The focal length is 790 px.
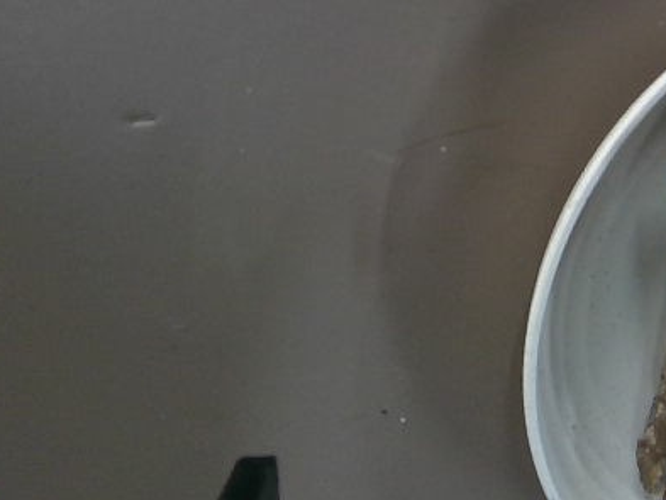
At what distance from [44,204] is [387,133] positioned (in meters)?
0.09

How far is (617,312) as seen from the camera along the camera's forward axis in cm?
22.4

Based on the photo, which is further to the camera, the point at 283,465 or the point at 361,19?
the point at 283,465

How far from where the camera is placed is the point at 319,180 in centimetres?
20.2

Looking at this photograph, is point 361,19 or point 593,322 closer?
point 361,19

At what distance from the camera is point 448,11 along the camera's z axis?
0.625ft

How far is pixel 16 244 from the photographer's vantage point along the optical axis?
200mm

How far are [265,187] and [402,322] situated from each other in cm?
5.4

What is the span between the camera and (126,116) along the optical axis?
7.56 inches

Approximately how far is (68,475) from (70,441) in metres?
0.01

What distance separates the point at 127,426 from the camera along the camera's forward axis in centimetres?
22.0

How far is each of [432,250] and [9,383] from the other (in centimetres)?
11.4

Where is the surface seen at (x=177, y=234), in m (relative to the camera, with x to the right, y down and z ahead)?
(-0.039, -0.004, 0.203)

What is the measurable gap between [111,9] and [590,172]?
0.12m

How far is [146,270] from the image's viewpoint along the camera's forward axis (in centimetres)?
20.6

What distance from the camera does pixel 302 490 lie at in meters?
0.23

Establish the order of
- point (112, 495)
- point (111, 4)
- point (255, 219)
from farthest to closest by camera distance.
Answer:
point (112, 495)
point (255, 219)
point (111, 4)

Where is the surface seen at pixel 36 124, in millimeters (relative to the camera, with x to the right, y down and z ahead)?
(-69, -30, 191)

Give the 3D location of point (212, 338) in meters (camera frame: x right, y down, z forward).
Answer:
(-0.031, 0.023, 0.214)

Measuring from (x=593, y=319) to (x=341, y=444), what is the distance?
0.266 ft

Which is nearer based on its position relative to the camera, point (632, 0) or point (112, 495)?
point (632, 0)

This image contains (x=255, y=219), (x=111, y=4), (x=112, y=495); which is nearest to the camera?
(x=111, y=4)

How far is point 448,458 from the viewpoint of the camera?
23.6cm
